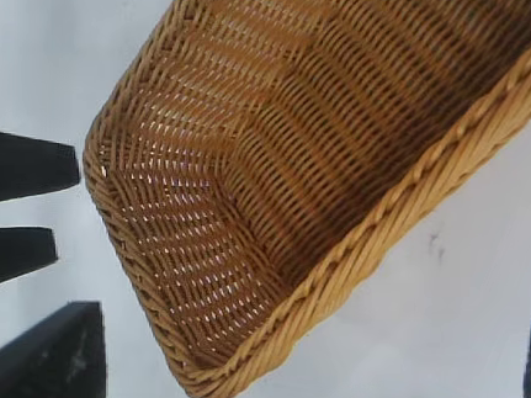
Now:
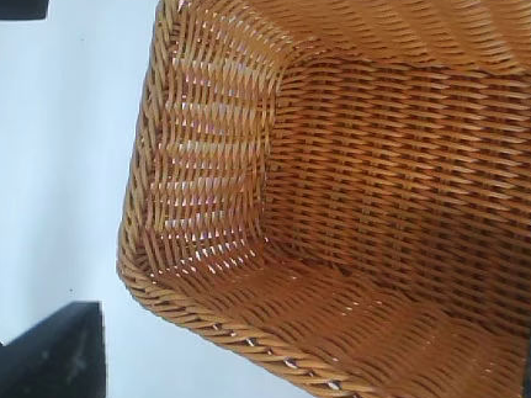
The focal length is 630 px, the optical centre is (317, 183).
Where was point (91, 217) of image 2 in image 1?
[85, 230]
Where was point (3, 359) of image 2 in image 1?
on the gripper
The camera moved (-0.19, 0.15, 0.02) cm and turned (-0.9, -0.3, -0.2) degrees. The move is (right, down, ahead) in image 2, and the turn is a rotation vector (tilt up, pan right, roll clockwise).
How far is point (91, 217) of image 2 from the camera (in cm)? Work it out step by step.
In image 1: (85, 230)
Lens distortion: small
With the camera's turn undone = (85, 230) rotated by (0.9, 0.3, 0.2) degrees = (89, 219)
Shift in x = 89 − 91 = -2 px, too small to triangulate
Estimated depth ≈ 49.5 cm
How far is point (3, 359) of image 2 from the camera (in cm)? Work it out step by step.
In image 1: it moves with the camera, so can't triangulate
Estimated depth ≈ 9.4 cm
